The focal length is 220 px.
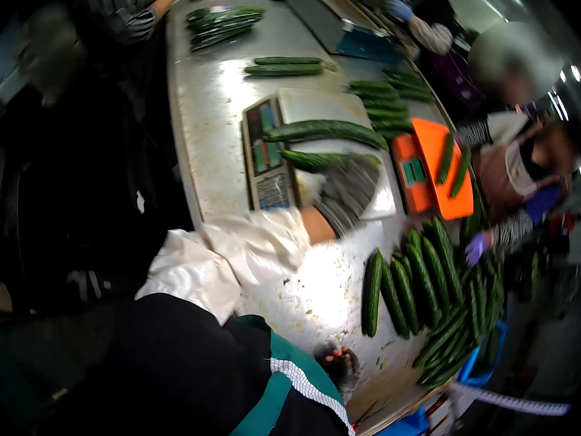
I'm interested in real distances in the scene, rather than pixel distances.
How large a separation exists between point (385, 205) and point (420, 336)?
0.456 meters

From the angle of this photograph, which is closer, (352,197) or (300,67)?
(352,197)

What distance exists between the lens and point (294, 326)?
465mm

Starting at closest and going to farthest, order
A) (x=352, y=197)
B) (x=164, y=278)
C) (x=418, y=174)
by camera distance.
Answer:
(x=164, y=278), (x=352, y=197), (x=418, y=174)

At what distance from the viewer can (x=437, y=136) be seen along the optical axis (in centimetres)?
54.5

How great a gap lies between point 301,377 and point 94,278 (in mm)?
1590

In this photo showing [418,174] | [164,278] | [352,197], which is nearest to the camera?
[164,278]

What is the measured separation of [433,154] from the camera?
52.1 cm

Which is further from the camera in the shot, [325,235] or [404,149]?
[404,149]

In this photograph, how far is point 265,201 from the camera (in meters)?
0.459

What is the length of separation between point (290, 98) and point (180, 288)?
1.426 feet

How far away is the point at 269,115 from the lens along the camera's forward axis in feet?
1.538

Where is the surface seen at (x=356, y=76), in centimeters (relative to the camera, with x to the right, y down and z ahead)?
(24.3, -51.0, 66.3)

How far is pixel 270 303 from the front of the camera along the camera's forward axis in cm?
46.4

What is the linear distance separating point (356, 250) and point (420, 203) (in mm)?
234

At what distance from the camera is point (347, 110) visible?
47.6 centimetres

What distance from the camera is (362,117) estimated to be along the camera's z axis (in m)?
0.486

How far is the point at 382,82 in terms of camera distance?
67.8 cm

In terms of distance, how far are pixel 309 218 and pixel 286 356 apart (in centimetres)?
18.5

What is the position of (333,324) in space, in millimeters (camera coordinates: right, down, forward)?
(105, 258, 491)

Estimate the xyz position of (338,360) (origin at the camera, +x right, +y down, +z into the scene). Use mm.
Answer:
(111, 322, 423)

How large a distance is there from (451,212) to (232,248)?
22.16 inches
